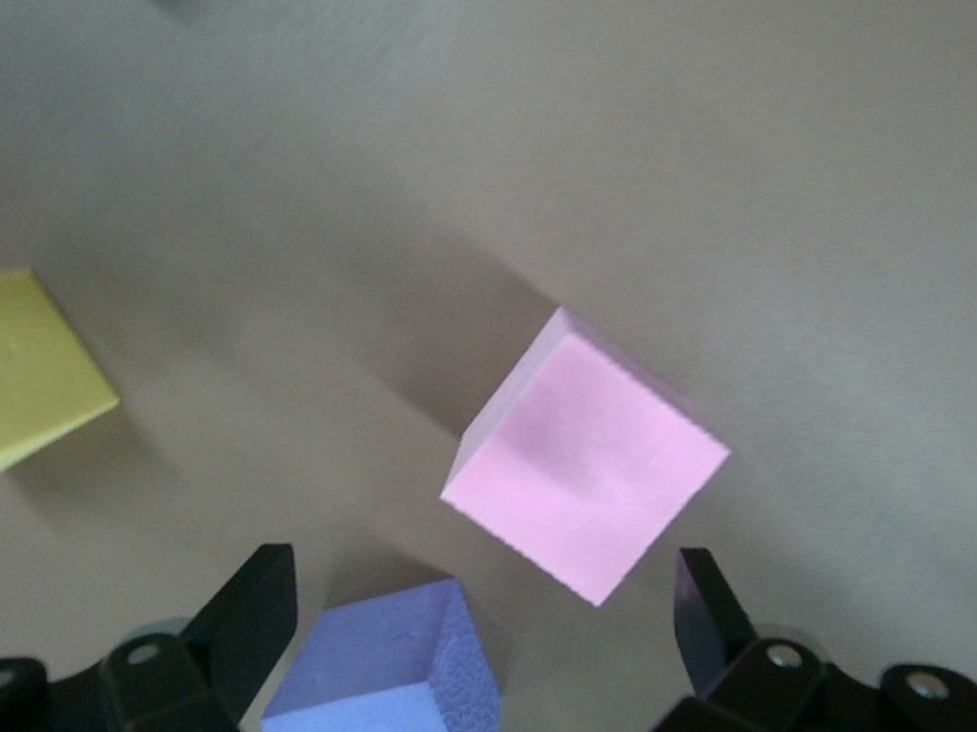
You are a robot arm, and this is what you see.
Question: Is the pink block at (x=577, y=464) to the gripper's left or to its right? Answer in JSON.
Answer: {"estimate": "right"}

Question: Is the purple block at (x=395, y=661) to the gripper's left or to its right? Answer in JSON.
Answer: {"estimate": "left"}

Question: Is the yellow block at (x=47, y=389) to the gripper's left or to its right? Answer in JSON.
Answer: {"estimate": "left"}

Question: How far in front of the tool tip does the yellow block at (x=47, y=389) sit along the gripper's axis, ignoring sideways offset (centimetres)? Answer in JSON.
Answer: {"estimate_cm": 6.5}

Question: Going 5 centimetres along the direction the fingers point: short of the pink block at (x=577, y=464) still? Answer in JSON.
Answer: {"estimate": false}

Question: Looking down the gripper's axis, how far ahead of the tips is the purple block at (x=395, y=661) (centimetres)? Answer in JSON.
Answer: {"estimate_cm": 5.1}

